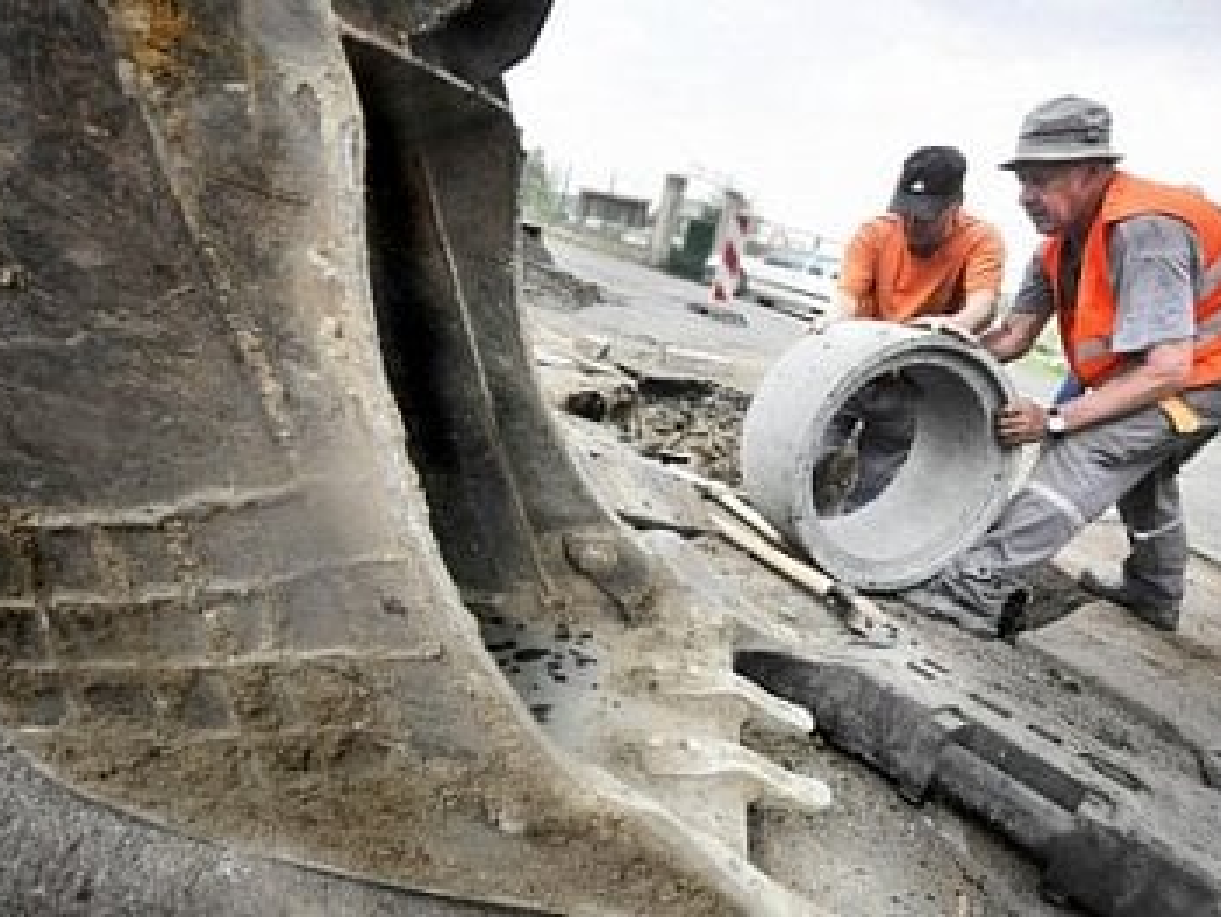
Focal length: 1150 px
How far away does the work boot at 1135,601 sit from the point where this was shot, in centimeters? The camera sees the work boot at 1135,601 at a depth of 336.4 cm.
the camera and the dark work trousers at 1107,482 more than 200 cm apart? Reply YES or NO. YES
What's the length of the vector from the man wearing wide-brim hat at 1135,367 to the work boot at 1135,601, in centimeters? Measured point to point, the man wearing wide-brim hat at 1135,367 and the work boot at 1135,601 are 84.6 cm apart.
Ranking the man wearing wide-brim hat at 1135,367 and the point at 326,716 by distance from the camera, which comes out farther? Of the man wearing wide-brim hat at 1135,367 and the point at 326,716, the camera is farther from the man wearing wide-brim hat at 1135,367.
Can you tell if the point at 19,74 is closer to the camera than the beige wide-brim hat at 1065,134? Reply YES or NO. YES
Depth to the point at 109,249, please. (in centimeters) Relative to the camera, the point at 109,249 sits at a depth of 123.0 cm.
